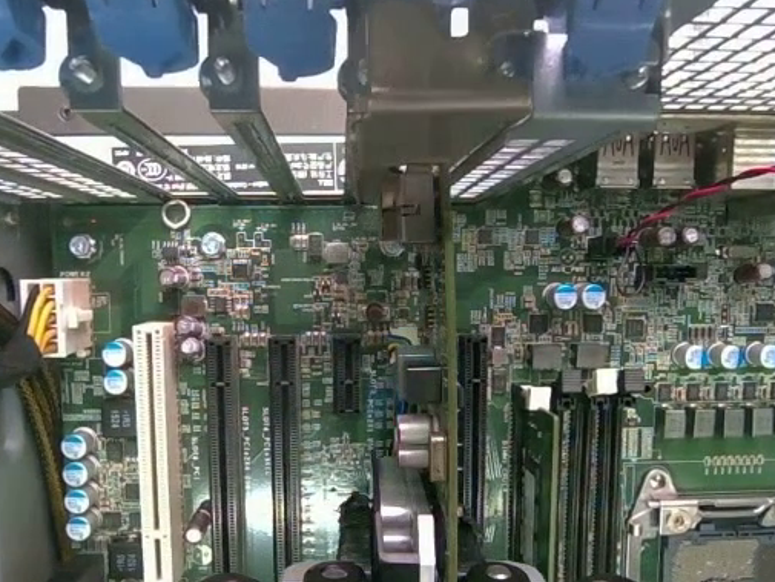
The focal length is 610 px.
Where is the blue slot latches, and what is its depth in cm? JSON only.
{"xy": [132, 5], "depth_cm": 7.3}
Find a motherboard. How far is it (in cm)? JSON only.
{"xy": [309, 295], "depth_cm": 19.9}
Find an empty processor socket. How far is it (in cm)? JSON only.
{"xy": [734, 533], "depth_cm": 21.1}
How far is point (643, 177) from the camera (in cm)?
18.7
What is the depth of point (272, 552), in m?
0.205
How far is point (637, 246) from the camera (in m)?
0.200
